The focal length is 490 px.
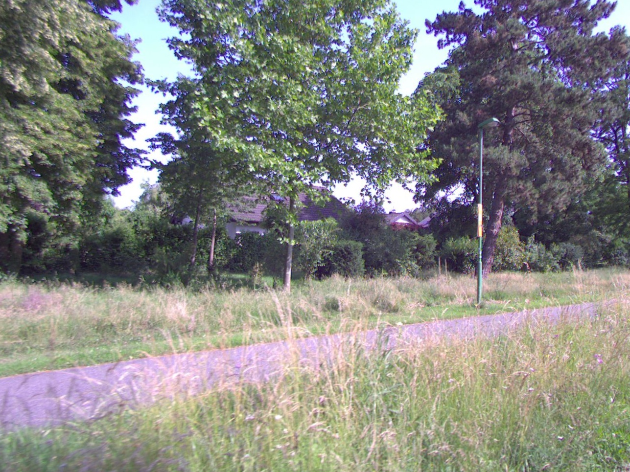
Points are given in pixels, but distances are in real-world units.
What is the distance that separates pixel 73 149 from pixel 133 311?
717 centimetres

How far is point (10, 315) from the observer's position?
9.64 m

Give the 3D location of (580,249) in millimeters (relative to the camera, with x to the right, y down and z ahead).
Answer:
(17455, 833, 31240)

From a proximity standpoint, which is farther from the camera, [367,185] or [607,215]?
[607,215]

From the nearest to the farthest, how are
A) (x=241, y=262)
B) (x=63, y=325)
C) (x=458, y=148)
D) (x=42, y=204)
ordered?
(x=63, y=325)
(x=42, y=204)
(x=458, y=148)
(x=241, y=262)

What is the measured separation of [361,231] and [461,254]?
606 cm

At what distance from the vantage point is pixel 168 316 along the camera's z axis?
9.21m

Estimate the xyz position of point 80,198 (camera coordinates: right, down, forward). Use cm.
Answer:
(-727, -113, 1545)

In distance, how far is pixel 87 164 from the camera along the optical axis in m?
17.2

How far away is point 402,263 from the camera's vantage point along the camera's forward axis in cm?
2065

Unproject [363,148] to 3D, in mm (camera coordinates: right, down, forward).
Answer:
(1643, -2819, 16306)

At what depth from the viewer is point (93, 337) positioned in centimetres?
795

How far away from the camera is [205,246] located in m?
27.2

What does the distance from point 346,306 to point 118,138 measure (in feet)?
34.5

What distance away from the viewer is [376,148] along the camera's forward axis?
51.2 feet

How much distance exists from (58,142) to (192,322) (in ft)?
26.7

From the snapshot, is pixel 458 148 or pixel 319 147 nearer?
pixel 319 147

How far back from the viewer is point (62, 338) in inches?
307

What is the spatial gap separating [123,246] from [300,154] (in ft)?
48.1

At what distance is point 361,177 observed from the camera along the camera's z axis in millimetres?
14269

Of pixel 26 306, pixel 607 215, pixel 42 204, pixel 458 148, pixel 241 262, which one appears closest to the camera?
pixel 26 306

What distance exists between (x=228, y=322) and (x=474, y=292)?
8.91 meters

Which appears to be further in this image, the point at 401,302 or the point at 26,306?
the point at 401,302
